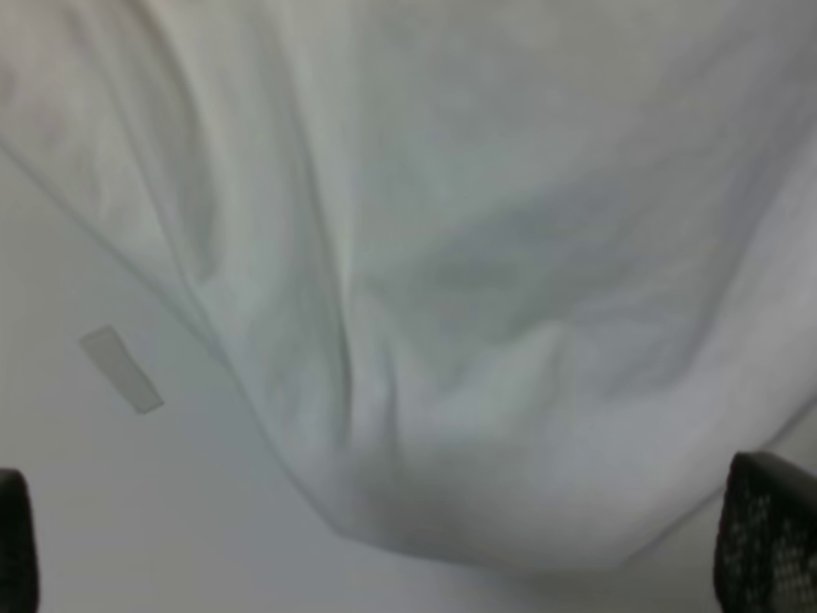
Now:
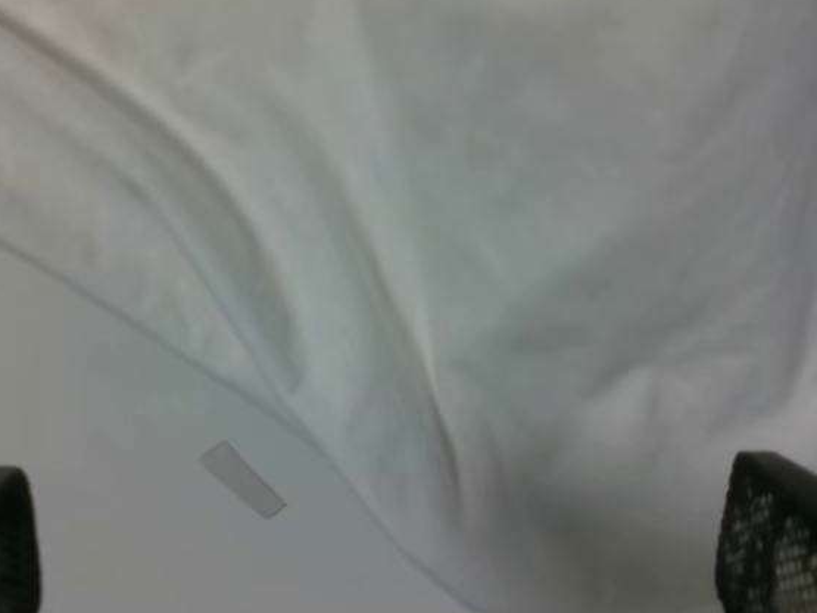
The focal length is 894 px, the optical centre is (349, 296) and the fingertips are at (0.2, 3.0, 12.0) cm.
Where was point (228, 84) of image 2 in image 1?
out of view
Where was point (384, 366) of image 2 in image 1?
[301, 272]
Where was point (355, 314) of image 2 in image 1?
[282, 212]
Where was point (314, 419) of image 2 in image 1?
[217, 315]
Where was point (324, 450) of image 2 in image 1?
[219, 350]
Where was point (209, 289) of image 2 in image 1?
[132, 156]
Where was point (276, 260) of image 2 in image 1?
[211, 138]
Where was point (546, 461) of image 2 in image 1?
[441, 398]
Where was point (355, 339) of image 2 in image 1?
[277, 238]
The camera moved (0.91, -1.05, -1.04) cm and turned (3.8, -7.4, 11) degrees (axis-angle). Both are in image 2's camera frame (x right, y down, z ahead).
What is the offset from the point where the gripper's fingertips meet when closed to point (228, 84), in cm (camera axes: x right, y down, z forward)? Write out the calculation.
Same point in image 1: out of view, so can't triangulate
Depth by eye ~ 23.7 cm
Right of the camera = (x - centre x) * depth / focal length = (228 - 349) * 23.7 / 894 = -3.2 cm
Down from the camera = (y - centre y) * depth / focal length = (84 - 296) * 23.7 / 894 = -5.6 cm
From the fingertips = (right, down, depth) - fingertips = (-3.2, -5.6, 23.7) - (0.2, 3.0, 12.0) = (-3.4, -8.6, 11.7) cm
Would the fingertips close on that exact spot? no
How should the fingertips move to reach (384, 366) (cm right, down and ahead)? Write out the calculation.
Same point in image 1: (301, 272)
Lens distortion: small
With the camera's turn undone = (301, 272) rotated by (-3.8, 7.4, -11) degrees = (418, 330)
Parallax in y = 330 - 366 = -36 px
Pixels from centre = 330 - 296 = 34 px
Depth = (focal length * move down - pixels from centre * move ahead) / parallax = (894 * (-1.05) - 34 * (-1.04)) / (-36) = (-938.7 - (-35.36)) / (-36) = -903.34 / (-36) = 25.1 cm
Right of the camera = (x - centre x) * depth / focal length = (384 - 349) * 25.1 / 894 = 1.0 cm
Down from the camera = (y - centre y) * depth / focal length = (366 - 296) * 25.1 / 894 = 2.0 cm
From the fingertips = (right, down, depth) - fingertips = (1.0, 2.0, 25.1) - (0.2, 3.0, 12.0) = (0.8, -1.0, 13.1) cm
Would the fingertips close on that exact spot? no
